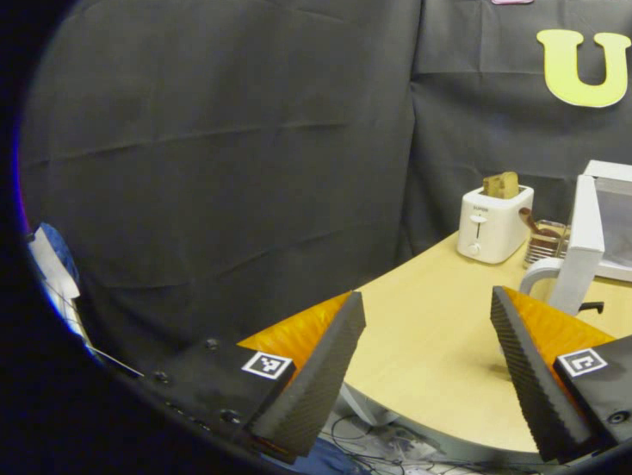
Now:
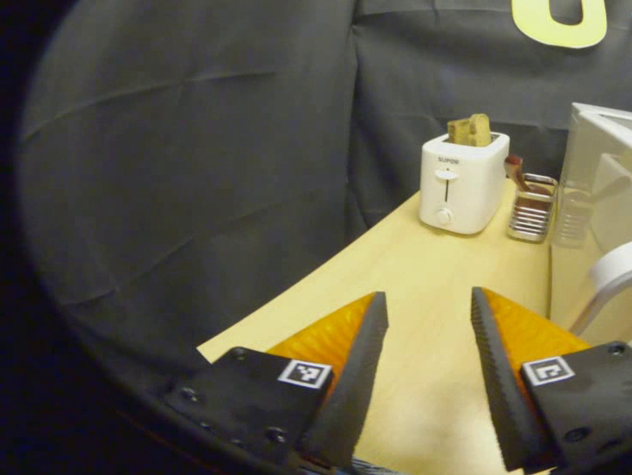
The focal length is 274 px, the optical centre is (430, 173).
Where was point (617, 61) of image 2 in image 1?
out of view
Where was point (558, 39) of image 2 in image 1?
[584, 99]
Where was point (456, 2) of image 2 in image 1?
[497, 64]
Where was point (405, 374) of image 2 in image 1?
[428, 350]
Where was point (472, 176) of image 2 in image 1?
[497, 220]
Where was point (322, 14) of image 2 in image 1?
[385, 74]
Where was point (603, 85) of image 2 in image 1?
[623, 140]
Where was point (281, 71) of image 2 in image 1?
[352, 124]
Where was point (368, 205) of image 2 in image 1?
[416, 239]
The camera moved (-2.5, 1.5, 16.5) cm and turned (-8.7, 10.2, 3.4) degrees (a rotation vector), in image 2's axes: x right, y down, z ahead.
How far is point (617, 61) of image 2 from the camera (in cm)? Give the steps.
Match in image 1: out of view, so can't triangulate
Depth: about 64.0 cm
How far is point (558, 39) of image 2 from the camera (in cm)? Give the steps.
Match in image 1: (584, 99)
Lens distortion: too large to triangulate
Depth: about 68.1 cm
